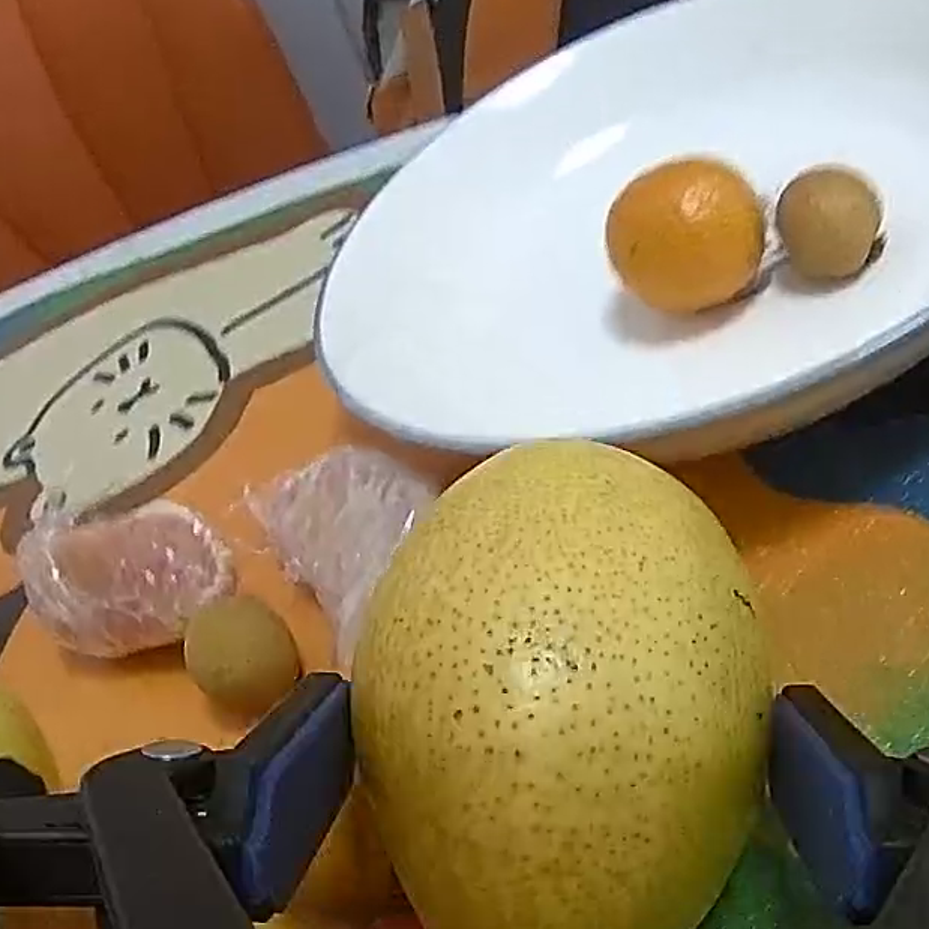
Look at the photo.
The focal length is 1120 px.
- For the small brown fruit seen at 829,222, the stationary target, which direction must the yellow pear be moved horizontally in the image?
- right
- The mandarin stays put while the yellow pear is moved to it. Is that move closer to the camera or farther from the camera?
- farther
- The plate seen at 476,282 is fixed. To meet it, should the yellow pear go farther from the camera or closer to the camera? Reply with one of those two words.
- farther
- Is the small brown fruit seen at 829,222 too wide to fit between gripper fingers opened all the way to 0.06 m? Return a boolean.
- false
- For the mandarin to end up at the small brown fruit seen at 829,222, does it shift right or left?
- right
